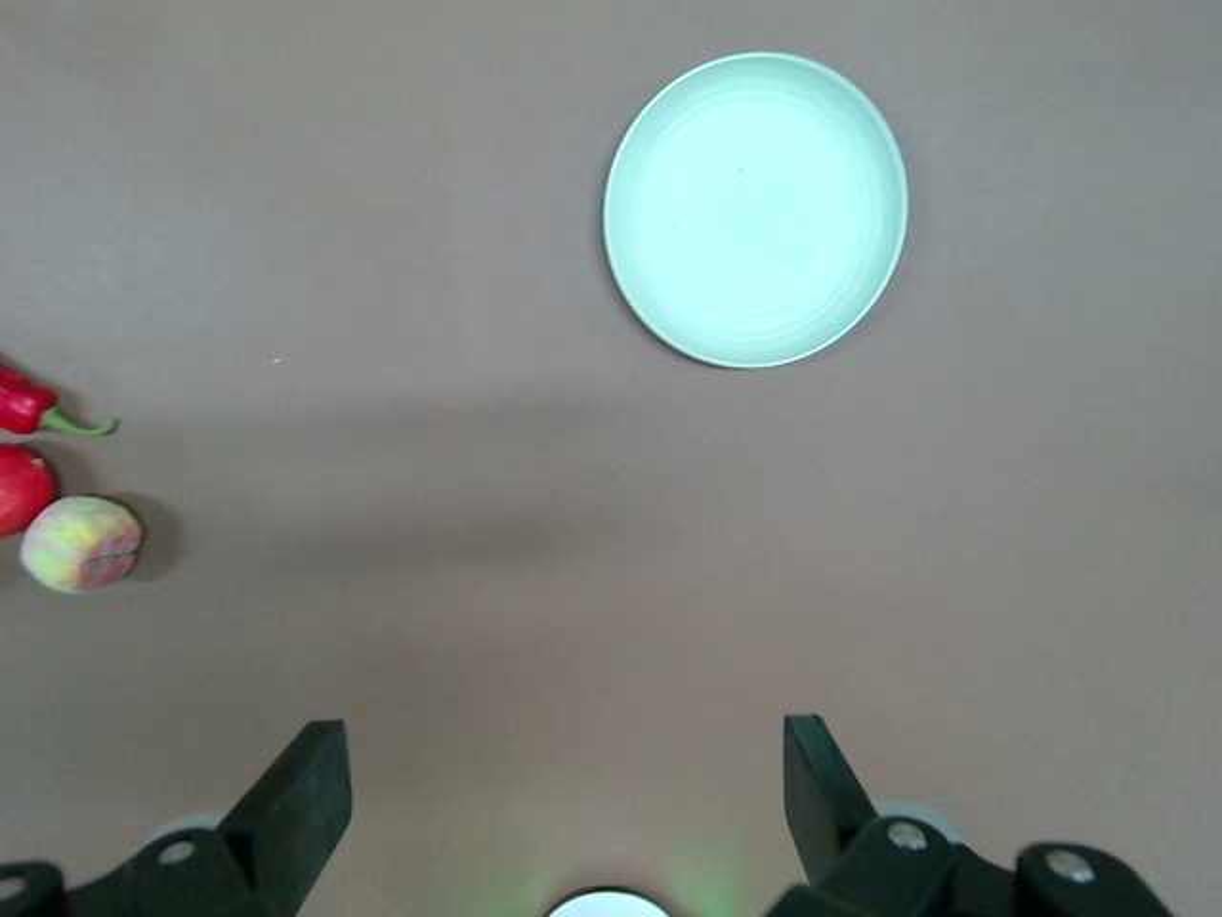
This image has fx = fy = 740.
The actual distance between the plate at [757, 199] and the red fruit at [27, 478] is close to 616 millimetres.
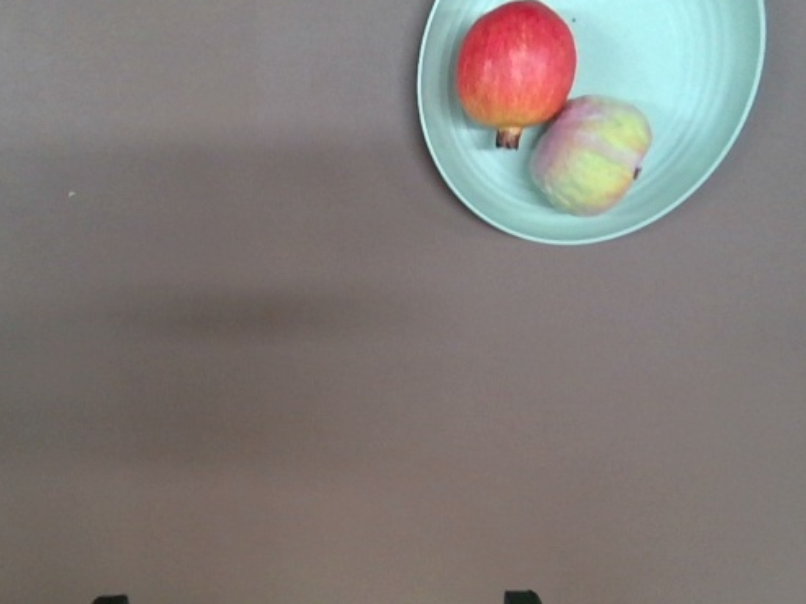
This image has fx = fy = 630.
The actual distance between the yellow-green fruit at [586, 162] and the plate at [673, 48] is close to 115 millimetres.
